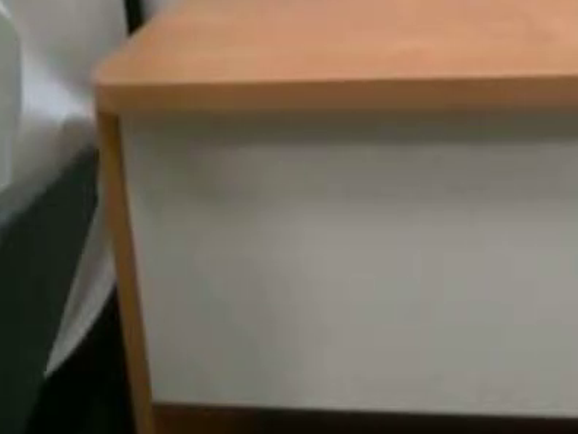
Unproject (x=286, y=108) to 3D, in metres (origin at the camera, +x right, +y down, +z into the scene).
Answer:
(-0.001, -0.041, 0.359)

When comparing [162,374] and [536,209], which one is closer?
[536,209]

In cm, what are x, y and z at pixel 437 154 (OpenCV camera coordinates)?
(7.8, -2.5, 37.0)

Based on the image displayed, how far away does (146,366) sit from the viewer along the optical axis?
1.469 feet

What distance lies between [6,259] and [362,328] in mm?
325

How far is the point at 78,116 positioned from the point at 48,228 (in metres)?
0.400

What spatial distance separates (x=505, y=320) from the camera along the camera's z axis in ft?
1.289

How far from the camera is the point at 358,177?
1.253ft

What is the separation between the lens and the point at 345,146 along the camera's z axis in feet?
1.239

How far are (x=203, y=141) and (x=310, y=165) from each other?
0.059m

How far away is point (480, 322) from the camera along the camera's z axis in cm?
39.6

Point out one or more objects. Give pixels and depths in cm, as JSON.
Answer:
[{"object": "table", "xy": [475, 18], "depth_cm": 41.9}]

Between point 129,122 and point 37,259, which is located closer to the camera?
point 37,259

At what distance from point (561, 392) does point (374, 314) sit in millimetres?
110

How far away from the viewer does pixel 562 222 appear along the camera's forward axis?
0.370 meters

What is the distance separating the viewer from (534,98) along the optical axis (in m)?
0.332

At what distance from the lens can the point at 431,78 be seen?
0.339 meters
